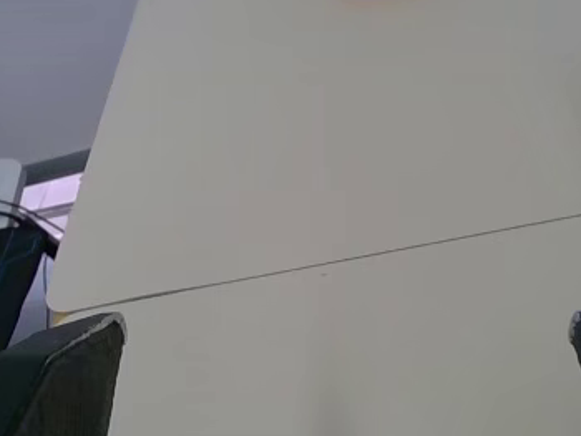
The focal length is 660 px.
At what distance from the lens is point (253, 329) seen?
0.245 meters

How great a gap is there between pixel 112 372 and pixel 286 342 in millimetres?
144

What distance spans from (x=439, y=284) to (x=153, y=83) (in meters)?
0.252

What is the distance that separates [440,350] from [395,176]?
0.096 m

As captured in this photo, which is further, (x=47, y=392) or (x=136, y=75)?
(x=136, y=75)

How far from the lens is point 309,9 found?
0.434m

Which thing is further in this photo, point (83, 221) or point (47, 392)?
point (83, 221)

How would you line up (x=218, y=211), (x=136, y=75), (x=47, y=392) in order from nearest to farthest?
(x=47, y=392) → (x=218, y=211) → (x=136, y=75)

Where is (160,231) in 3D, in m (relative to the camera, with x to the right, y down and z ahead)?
(-0.060, 0.007, 0.304)

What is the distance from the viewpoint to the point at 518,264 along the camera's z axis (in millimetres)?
234

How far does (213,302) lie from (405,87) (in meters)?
0.155

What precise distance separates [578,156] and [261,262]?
13.7 cm

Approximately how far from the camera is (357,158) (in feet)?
0.999

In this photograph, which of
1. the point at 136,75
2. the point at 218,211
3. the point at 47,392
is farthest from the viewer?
the point at 136,75

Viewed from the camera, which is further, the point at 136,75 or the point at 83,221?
the point at 136,75

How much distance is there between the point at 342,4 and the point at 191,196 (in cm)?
18.4

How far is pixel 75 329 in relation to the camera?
0.088 meters

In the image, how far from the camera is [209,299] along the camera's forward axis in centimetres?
26.3

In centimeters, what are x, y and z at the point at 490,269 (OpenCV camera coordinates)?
(7.3, 1.9, 23.6)

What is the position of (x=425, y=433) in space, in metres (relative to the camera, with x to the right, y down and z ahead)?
(0.041, 0.066, 0.194)

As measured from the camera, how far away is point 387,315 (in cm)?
23.2

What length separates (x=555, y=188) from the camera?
0.843ft

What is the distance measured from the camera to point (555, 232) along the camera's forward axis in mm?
241
